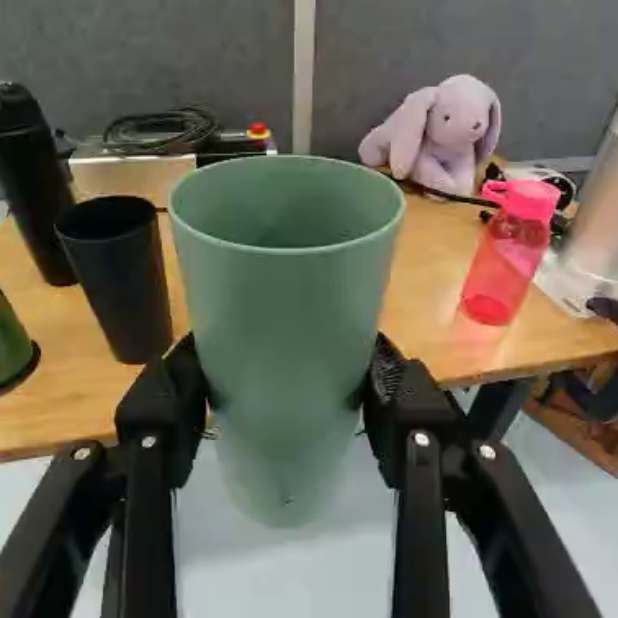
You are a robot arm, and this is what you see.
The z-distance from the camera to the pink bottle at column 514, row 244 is 16.6 inches.
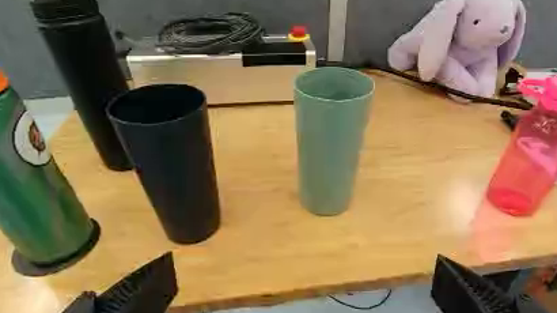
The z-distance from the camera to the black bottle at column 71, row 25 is 14.3 inches.
